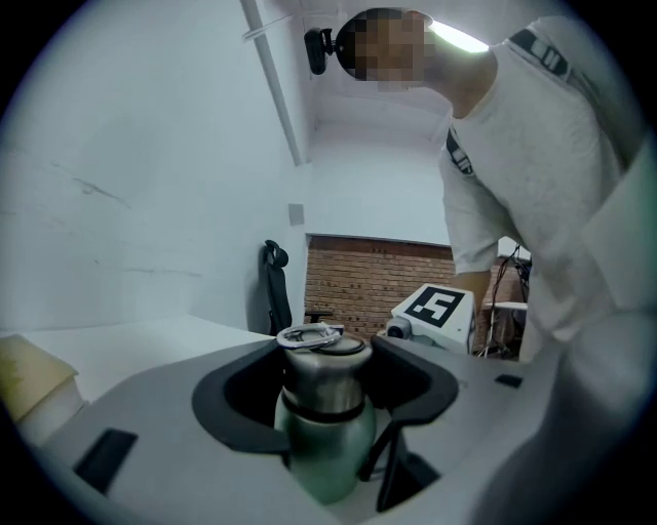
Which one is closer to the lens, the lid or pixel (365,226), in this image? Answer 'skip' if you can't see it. the lid
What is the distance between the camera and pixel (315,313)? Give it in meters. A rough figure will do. 1.3 meters
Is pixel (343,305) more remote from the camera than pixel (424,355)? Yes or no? yes
